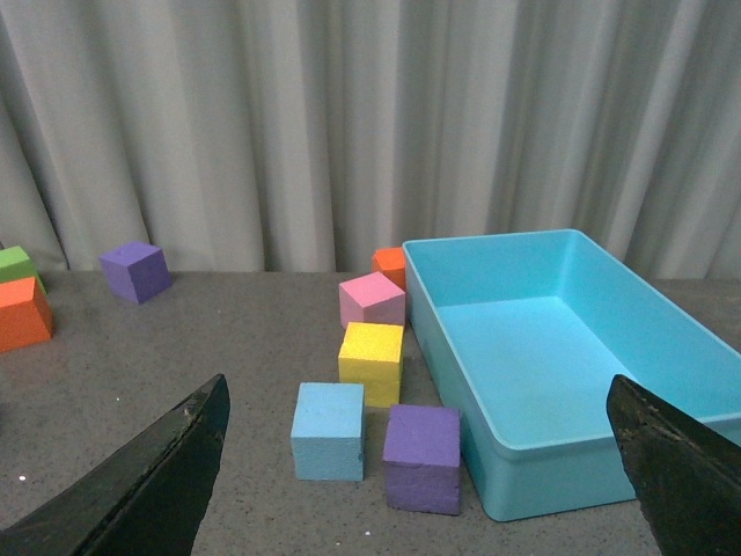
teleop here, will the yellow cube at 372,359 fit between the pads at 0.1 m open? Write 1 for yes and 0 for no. 1
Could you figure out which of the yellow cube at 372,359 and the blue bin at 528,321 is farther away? the blue bin
